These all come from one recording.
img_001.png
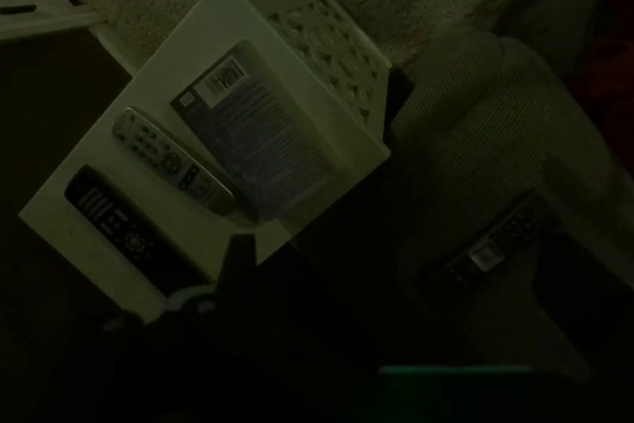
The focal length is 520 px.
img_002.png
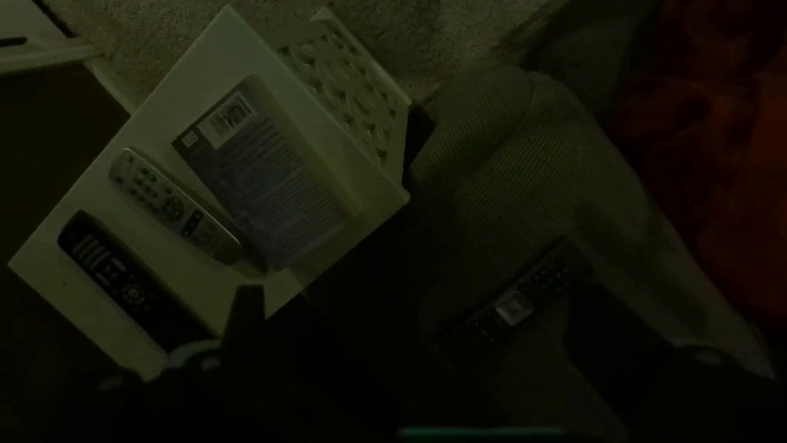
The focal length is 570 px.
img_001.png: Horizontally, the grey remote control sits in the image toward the left.
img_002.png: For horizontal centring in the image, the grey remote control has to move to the right.
